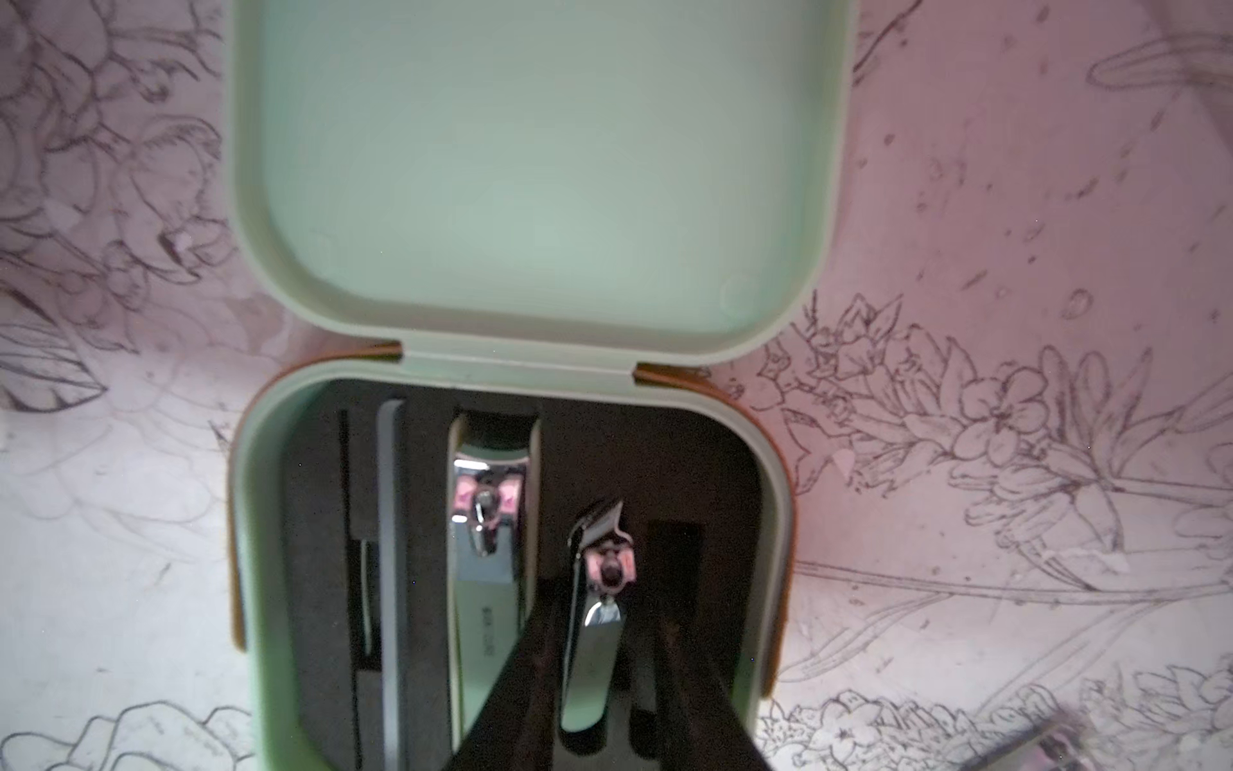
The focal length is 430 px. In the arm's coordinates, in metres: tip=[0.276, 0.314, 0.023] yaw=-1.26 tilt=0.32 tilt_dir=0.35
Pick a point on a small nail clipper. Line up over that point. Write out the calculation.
Small nail clipper: pixel (594, 641)
Spot straight below the gripper: (609, 622)
Error right in the picture ~ -0.004 m
Error up in the picture ~ -0.005 m
Picture right, in the arm's axes = (cos(yaw), sin(yaw)) = (cos(-1.26), sin(-1.26)) = (0.306, -0.952)
Picture up, in the arm's axes = (-sin(yaw), cos(yaw)) = (0.952, 0.306)
Move = error right * picture right + error up * picture up = -0.004 * (0.306, -0.952) + (-0.005) * (0.952, 0.306) = (-0.006, 0.002) m
New position = tip + move = (0.276, 0.314) + (-0.006, 0.002) = (0.270, 0.316) m
Length of the move = sqrt((-0.006)**2 + 0.002**2) = 0.006 m
Lined up before moving (within 0.02 m)? 0.006 < 0.02, so yes
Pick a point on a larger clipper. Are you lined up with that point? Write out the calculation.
Larger clipper: pixel (490, 567)
Spot straight below the gripper: (609, 622)
Error right in the picture ~ -0.027 m
Error up in the picture ~ 0.012 m
Picture right, in the arm's axes = (cos(yaw), sin(yaw)) = (cos(-1.26), sin(-1.26)) = (0.306, -0.952)
Picture up, in the arm's axes = (-sin(yaw), cos(yaw)) = (0.952, 0.306)
Move = error right * picture right + error up * picture up = -0.027 * (0.306, -0.952) + 0.012 * (0.952, 0.306) = (0.003, 0.029) m
New position = tip + move = (0.276, 0.314) + (0.003, 0.029) = (0.279, 0.343) m
Length of the move = sqrt(0.003**2 + 0.029**2) = 0.029 m
Lined up (within 0.02 m)? 0.029 >= 0.02, so no
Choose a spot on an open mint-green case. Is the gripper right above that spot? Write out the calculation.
Open mint-green case: pixel (254, 534)
Spot straight below the gripper: (609, 622)
Error right in the picture ~ -0.077 m
Error up in the picture ~ 0.017 m
Picture right, in the arm's axes = (cos(yaw), sin(yaw)) = (cos(-1.26), sin(-1.26)) = (0.306, -0.952)
Picture up, in the arm's axes = (-sin(yaw), cos(yaw)) = (0.952, 0.306)
Move = error right * picture right + error up * picture up = -0.077 * (0.306, -0.952) + 0.017 * (0.952, 0.306) = (-0.007, 0.079) m
New position = tip + move = (0.276, 0.314) + (-0.007, 0.079) = (0.269, 0.393) m
Length of the move = sqrt((-0.007)**2 + 0.079**2) = 0.079 m
Lined up (within 0.02 m)? 0.079 >= 0.02, so no
